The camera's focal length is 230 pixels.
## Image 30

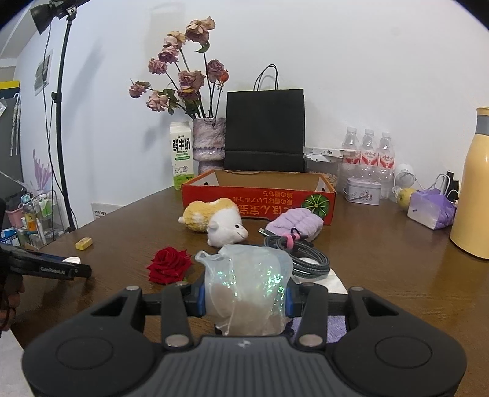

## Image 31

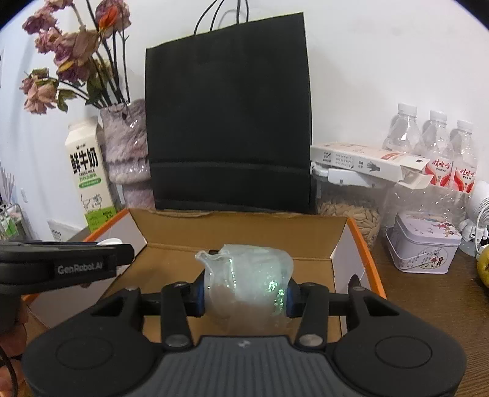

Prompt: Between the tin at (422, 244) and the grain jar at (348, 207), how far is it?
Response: distance from the grain jar at (348, 207) to the tin at (422, 244) is roughly 118 millimetres

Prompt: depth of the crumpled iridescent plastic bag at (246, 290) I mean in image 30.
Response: The crumpled iridescent plastic bag at (246, 290) has a depth from the camera of 106 millimetres.

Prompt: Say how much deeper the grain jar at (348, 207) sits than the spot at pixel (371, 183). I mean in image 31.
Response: Subtracting the depth of the spot at pixel (371, 183) from that of the grain jar at (348, 207) gives 41 millimetres.

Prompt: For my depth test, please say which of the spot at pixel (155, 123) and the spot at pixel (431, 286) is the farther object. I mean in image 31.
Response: Seen from the camera, of the spot at pixel (155, 123) and the spot at pixel (431, 286) the further one is the spot at pixel (155, 123).

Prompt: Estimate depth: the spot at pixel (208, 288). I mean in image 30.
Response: The photo places the spot at pixel (208, 288) at a depth of 105 millimetres.

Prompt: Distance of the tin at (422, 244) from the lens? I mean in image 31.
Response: The tin at (422, 244) lies at roughly 232 millimetres from the camera.

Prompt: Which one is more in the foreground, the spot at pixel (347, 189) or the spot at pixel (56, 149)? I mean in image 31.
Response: From the camera's viewpoint, the closer of the spot at pixel (347, 189) and the spot at pixel (56, 149) is the spot at pixel (347, 189).

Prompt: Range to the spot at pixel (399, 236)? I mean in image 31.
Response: The spot at pixel (399, 236) is at a depth of 265 millimetres.

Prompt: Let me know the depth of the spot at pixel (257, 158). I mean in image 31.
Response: The camera's distance to the spot at pixel (257, 158) comes out to 285 millimetres.

